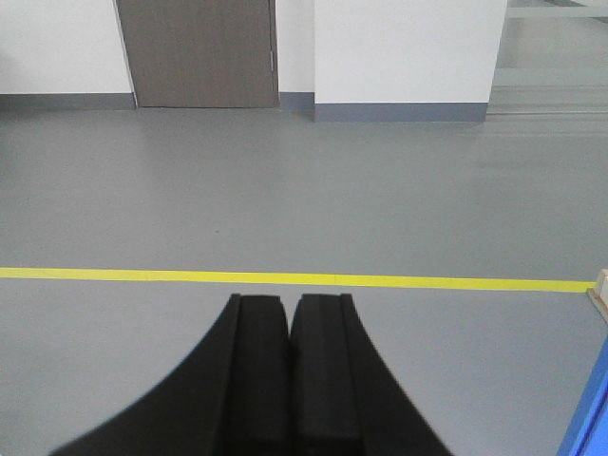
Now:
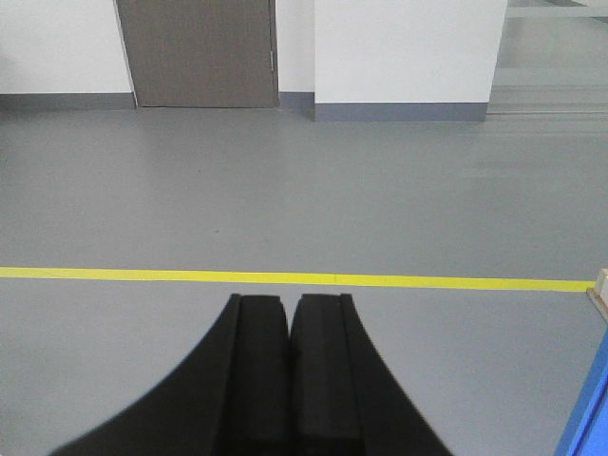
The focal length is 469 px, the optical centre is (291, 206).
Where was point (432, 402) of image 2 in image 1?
[432, 402]
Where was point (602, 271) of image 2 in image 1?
[602, 271]
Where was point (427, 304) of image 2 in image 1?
[427, 304]
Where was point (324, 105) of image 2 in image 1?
[324, 106]
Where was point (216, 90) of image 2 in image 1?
[216, 90]
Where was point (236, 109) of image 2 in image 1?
[236, 109]
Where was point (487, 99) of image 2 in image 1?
[487, 99]
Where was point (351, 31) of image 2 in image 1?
[351, 32]
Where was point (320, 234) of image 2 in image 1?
[320, 234]
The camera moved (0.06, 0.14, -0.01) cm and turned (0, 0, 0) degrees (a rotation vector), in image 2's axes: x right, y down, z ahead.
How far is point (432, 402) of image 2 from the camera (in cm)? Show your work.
Same point in image 1: (432, 402)
Lens distortion: small
Corrected for the turn = (432, 402) rotated by (0, 0, 0) degrees = (432, 402)
Parallax in x = 432 - 432 = 0 px, too small to triangulate
Depth ≈ 109.7 cm
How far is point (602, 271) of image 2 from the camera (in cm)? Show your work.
Same point in image 1: (602, 271)
Lens distortion: small
Corrected for the turn = (602, 271) rotated by (0, 0, 0) degrees = (602, 271)
Parallax in x = 602 - 602 = 0 px, too small to triangulate
Depth ≈ 135.5 cm
